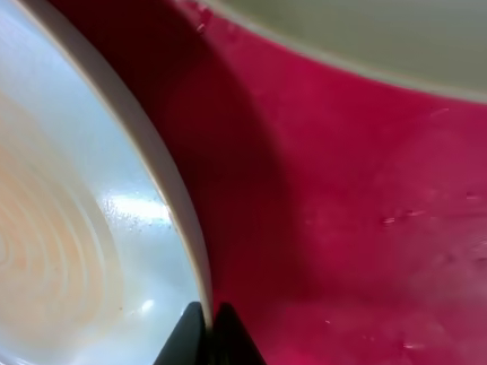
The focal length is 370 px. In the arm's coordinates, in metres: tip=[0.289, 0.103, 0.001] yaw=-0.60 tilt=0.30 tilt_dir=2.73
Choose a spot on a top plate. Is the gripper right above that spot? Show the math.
Top plate: pixel (31, 269)
Where the gripper would land: (221, 288)
Error right in the image: about -0.065 m
Error up in the image: about -0.007 m (measured parallel to the ground, though from here the point appears above the landing spot)
Image right, in the arm's axes = (cos(yaw), sin(yaw)) = (cos(-0.60), sin(-0.60)) = (0.825, -0.565)
Image up, in the arm's axes = (-sin(yaw), cos(yaw)) = (0.565, 0.825)
Move = error right * image right + error up * image up = -0.065 * (0.825, -0.565) + (-0.007) * (0.565, 0.825) = (-0.058, 0.031) m
Goal = tip + move = (0.289, 0.103) + (-0.058, 0.031) = (0.231, 0.134) m
Distance to move = sqrt((-0.058)^2 + 0.031^2) = 0.066 m
Lined up (within 0.02 m)? 0.066 >= 0.02, so no
